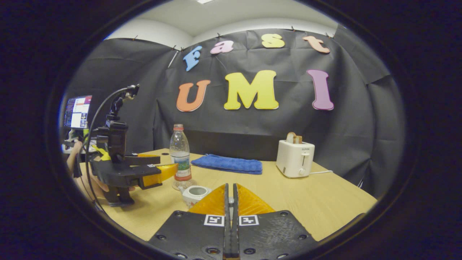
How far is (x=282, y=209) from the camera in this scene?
218 mm

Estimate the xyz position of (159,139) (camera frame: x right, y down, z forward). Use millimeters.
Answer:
(-731, 67, 986)

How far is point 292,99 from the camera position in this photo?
23.53 inches

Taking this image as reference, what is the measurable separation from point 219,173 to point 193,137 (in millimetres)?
452

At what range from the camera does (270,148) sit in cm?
66.3

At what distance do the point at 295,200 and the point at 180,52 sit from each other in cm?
183.1

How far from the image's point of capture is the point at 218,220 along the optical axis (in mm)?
59

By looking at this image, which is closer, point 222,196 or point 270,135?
point 222,196

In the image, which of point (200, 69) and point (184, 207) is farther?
point (200, 69)

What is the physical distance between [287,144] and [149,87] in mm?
1292

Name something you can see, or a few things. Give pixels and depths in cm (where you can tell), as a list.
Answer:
- light wooden desk (324,202)
- black cloth wall (252,134): 69.1 cm
- folded blue towel (227,163): 56.2 cm
- white toaster (296,159): 40.5 cm
- lit computer monitor (77,112)

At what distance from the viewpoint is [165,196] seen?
0.811ft

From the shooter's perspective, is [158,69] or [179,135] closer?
[179,135]

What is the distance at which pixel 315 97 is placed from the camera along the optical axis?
0.524 meters

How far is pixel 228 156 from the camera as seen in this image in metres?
0.750

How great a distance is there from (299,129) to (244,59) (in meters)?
0.708

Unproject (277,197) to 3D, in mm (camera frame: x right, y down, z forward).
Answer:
(136, 225, 282)

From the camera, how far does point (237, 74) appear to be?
73.9 centimetres
